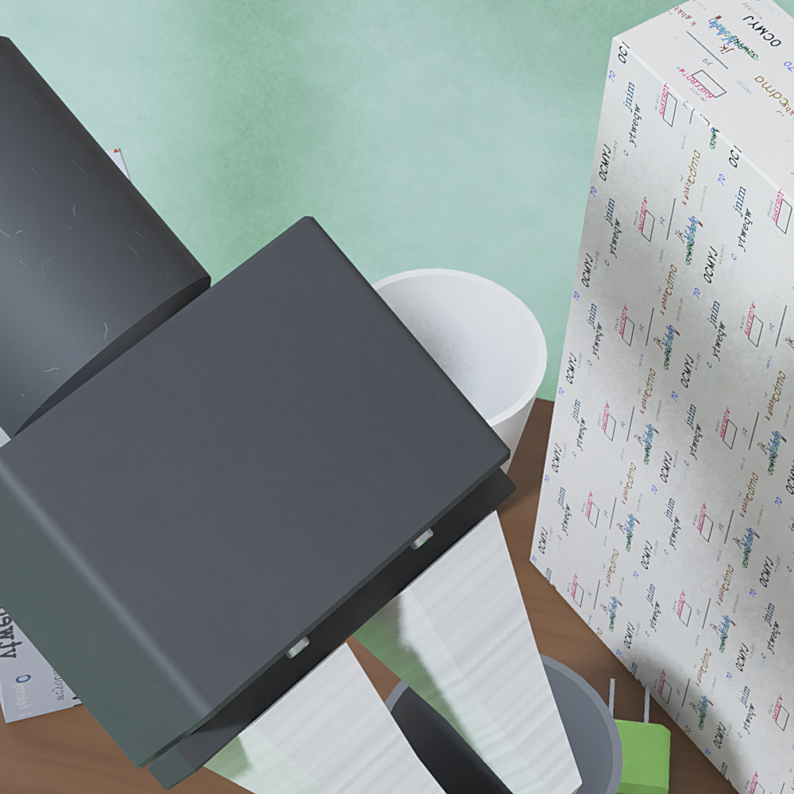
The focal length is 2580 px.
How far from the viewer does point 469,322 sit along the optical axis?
0.956 meters

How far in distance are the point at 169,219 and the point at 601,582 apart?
643mm

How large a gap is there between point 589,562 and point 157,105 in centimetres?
59.4

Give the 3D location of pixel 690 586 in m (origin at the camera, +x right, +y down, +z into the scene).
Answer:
(0.099, 0.064, 0.872)

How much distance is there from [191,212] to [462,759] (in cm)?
69.5

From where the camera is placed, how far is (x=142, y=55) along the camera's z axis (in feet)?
4.632

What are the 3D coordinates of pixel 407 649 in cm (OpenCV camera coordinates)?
(0.2, 4.9, 50.6)

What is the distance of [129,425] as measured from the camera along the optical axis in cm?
47.3

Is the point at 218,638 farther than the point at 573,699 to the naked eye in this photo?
No

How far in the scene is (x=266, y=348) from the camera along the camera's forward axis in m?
0.488

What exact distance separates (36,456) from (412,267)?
40.77 inches

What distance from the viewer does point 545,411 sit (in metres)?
1.014

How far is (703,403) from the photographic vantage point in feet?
2.659

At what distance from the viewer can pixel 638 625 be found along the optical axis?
0.917 m

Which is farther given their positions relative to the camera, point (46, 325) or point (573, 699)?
point (573, 699)

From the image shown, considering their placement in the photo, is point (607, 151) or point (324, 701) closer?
point (324, 701)

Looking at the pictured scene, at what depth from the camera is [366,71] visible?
138.1 cm

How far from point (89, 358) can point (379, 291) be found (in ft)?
1.526

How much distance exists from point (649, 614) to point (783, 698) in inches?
2.77

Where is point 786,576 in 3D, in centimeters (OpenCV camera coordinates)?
(12.3, 5.7, 81.5)

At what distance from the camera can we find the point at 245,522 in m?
0.475
